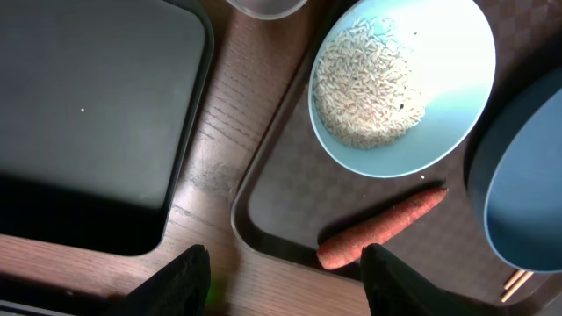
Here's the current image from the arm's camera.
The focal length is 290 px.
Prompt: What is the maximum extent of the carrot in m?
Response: 0.128 meters.

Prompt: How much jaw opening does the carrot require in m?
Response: 0.022 meters.

